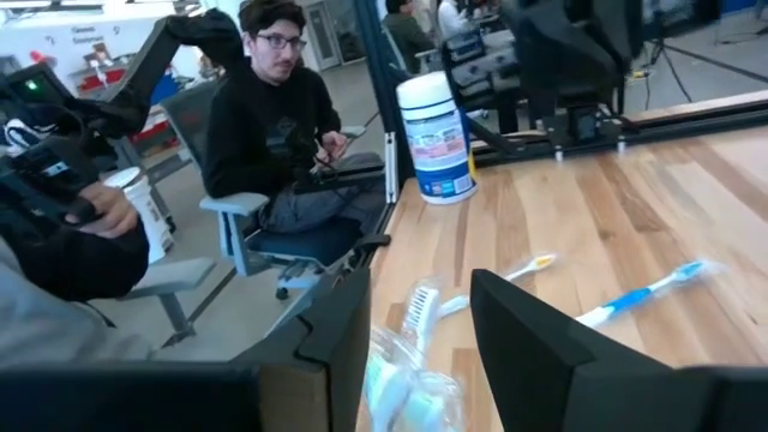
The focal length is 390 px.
Question: Lateral shift needed to align the end effector with the blue toothbrush?
Answer: right 31.8 centimeters

Question: How far in front of the end effector tip, along its axis, is the blue toothbrush?
Answer: roughly 26.9 centimeters

